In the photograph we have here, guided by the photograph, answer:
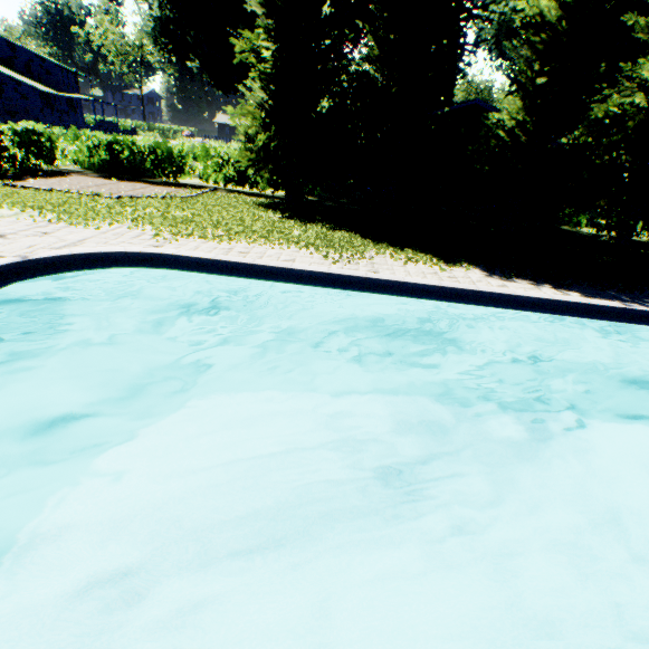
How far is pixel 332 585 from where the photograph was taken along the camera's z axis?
4.78m

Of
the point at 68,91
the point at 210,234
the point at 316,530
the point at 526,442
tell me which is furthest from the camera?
the point at 68,91

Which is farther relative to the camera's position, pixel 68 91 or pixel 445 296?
pixel 68 91

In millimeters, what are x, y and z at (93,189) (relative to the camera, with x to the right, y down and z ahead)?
(-8777, -5154, 13803)

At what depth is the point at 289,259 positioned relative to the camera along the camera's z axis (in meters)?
8.41

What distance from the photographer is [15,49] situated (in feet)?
156

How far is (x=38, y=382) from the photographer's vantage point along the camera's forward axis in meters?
7.54

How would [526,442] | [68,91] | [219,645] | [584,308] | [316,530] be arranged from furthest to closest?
[68,91], [584,308], [526,442], [316,530], [219,645]

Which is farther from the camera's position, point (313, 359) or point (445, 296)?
point (313, 359)

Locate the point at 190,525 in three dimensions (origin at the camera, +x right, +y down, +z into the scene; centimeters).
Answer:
(-199, 300, 547)

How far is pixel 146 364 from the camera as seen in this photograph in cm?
902

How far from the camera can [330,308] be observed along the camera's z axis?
8221 mm

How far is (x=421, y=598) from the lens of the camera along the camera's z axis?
4.68 metres

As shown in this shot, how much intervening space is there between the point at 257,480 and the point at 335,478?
4.41 ft

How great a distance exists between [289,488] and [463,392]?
4.84 metres

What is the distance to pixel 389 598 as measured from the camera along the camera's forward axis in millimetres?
4668

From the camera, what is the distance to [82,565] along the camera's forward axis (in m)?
4.93

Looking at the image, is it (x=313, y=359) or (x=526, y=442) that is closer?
(x=526, y=442)

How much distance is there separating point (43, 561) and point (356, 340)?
6429mm

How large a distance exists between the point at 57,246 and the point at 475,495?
9.42m

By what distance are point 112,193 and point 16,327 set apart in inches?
326

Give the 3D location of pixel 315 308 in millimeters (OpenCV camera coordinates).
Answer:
(-192, -364, 8239)

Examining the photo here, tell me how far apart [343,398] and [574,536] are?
15.4 feet
